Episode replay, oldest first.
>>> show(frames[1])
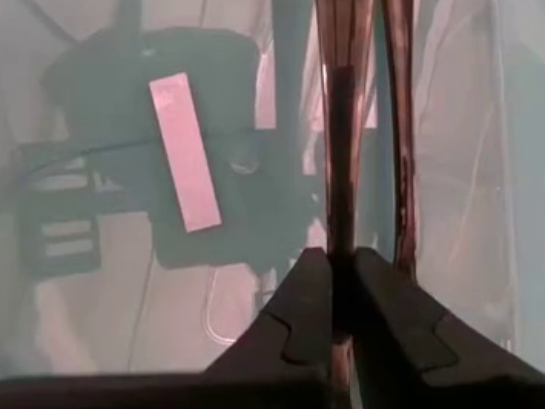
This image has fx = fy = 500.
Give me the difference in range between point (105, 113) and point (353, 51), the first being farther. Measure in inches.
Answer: approx. 1.2 inches
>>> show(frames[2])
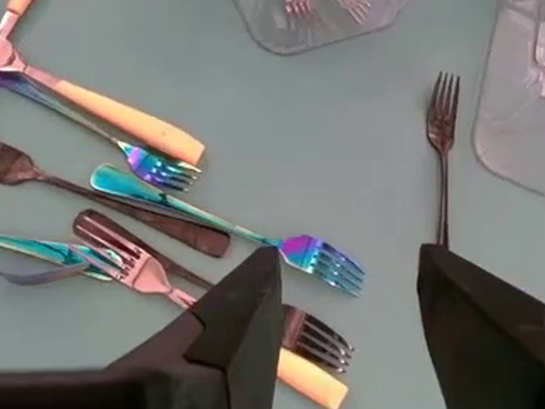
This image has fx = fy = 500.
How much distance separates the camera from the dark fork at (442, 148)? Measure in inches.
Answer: approx. 16.3 inches
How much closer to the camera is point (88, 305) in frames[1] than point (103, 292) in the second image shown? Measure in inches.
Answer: 7.6 inches
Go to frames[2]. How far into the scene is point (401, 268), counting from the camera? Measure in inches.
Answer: approx. 14.7 inches
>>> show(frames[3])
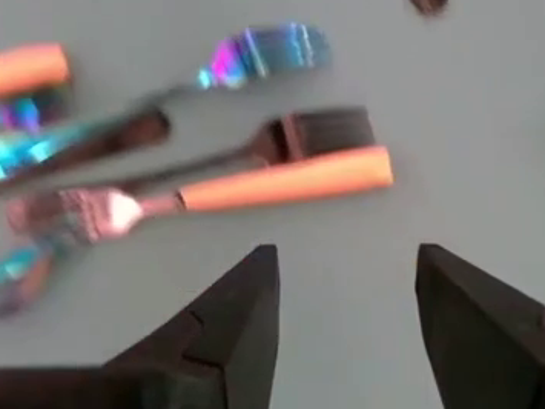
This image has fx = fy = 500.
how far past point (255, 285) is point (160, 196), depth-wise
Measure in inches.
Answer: approx. 7.6 inches
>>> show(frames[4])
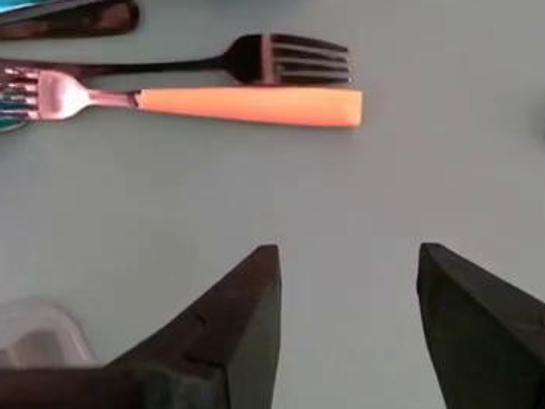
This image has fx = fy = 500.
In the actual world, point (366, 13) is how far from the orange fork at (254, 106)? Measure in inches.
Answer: approx. 3.3 inches
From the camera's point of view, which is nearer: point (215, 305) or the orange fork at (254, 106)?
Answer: point (215, 305)
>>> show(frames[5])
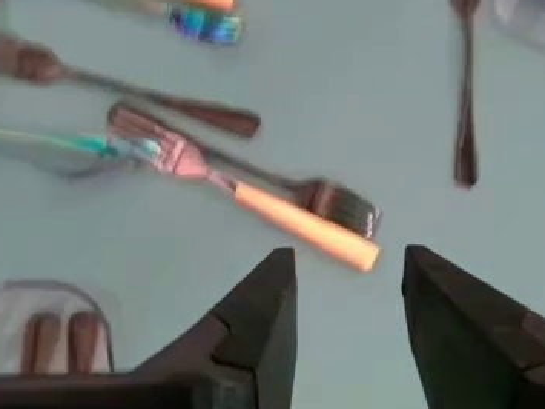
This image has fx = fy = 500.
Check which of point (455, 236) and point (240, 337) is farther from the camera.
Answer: point (455, 236)
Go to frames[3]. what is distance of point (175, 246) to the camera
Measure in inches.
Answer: approx. 10.9 inches
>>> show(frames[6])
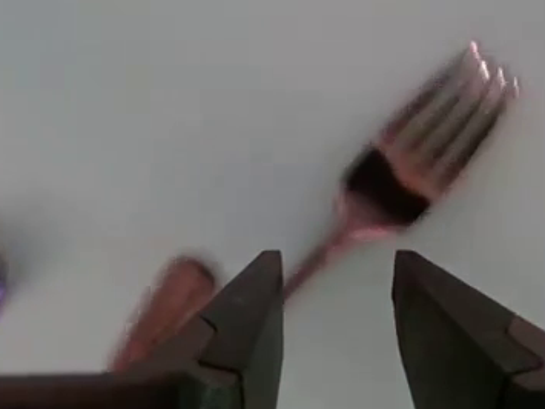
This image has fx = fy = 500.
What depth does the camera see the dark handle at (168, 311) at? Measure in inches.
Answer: approx. 6.9 inches
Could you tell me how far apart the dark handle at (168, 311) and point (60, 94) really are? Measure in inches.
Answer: approx. 3.3 inches
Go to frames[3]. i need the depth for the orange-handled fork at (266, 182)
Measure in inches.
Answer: approx. 10.4 inches
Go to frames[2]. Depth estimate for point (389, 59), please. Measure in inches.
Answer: approx. 17.1 inches
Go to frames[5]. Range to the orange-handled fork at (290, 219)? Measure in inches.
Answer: approx. 13.8 inches
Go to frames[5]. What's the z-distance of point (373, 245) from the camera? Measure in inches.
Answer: approx. 14.2 inches
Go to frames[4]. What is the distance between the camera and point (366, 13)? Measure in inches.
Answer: approx. 10.6 inches
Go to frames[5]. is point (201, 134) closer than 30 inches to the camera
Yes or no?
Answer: yes
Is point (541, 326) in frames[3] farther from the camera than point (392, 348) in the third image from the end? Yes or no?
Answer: no
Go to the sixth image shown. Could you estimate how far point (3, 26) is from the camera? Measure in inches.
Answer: approx. 6.9 inches
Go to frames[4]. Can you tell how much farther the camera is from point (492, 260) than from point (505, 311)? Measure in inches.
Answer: approx. 7.7 inches
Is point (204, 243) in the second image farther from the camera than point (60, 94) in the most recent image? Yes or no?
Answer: yes
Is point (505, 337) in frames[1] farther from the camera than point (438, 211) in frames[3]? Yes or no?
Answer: no
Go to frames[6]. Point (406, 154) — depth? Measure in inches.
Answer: approx. 6.0 inches
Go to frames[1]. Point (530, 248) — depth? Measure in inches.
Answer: approx. 5.9 inches
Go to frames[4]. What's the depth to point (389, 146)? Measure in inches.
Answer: approx. 10.5 inches
